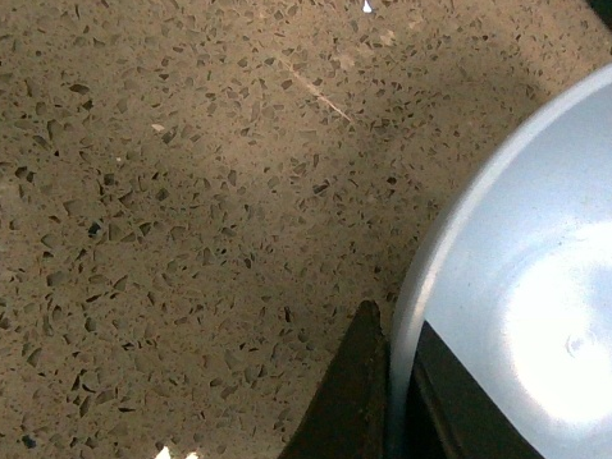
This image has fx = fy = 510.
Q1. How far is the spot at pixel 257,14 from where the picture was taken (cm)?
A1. about 12.6 centimetres

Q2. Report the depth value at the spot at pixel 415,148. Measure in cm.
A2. about 14.6 centimetres

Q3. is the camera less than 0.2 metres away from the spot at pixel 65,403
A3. yes

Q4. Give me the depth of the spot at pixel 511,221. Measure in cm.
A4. about 11.7 centimetres

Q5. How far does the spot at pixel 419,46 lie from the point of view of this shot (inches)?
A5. about 5.9 inches

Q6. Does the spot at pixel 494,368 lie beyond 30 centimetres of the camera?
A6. no

